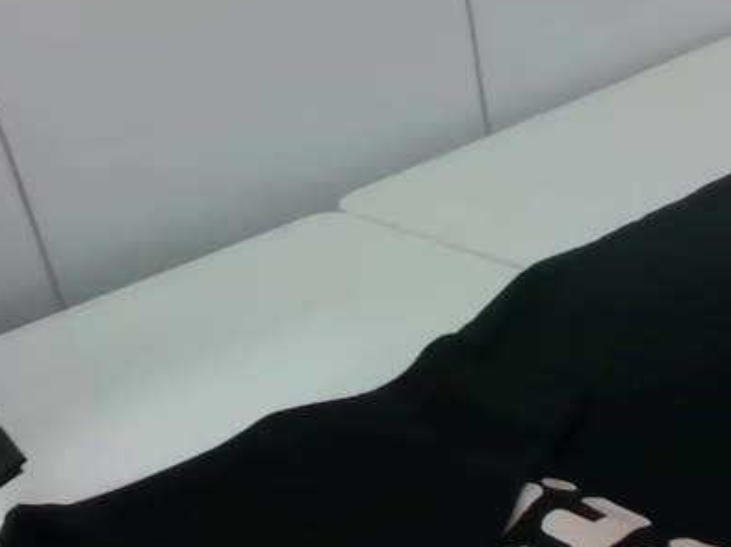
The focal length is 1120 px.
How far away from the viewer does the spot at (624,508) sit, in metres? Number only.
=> 0.436
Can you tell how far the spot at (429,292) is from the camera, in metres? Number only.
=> 0.681
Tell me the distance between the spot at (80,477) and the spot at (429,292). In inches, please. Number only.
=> 9.4
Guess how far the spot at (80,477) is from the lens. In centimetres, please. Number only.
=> 55.6
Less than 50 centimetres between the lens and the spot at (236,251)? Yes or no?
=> No
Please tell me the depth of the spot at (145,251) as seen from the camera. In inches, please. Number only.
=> 34.3
